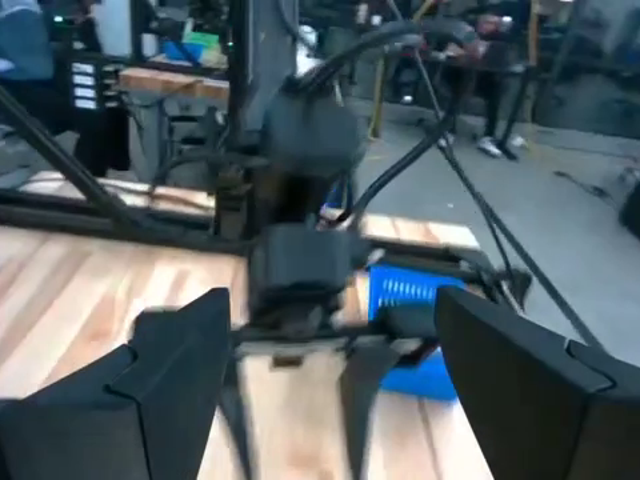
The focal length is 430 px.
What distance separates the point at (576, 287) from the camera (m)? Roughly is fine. 2.33 metres, roughly.
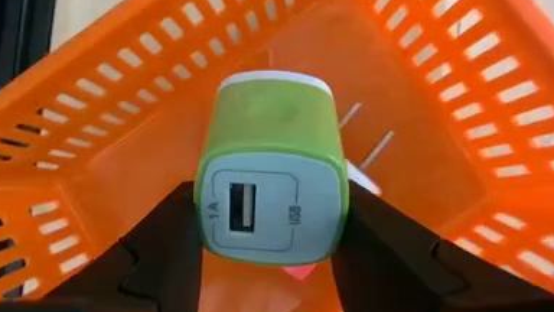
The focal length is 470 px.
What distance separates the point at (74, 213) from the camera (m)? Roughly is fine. 0.17 metres, roughly.
